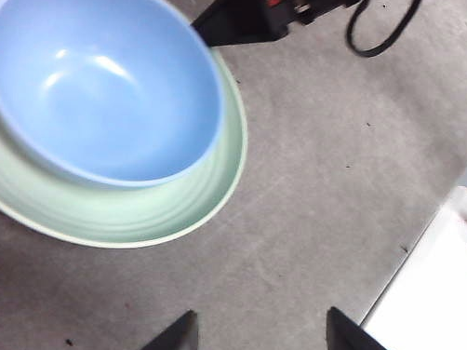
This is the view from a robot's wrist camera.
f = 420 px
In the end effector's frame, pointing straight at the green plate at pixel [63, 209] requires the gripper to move down.
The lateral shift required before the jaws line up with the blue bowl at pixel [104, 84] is 128 millimetres left.
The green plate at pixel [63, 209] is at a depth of 298 millimetres.
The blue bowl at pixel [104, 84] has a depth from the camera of 339 millimetres.
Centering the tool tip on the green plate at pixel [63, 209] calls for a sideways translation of 142 millimetres left.
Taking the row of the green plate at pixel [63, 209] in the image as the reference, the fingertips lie below it.
